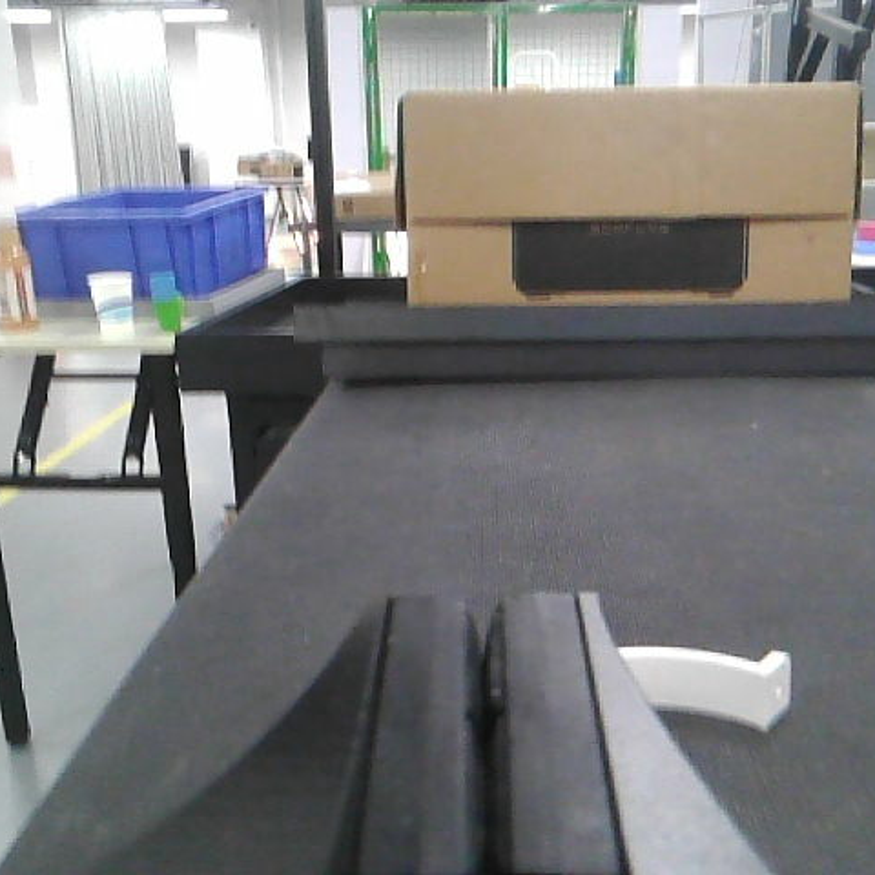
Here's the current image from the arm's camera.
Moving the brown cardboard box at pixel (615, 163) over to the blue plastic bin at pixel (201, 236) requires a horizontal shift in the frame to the left.
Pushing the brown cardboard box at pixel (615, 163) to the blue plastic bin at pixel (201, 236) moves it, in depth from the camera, farther
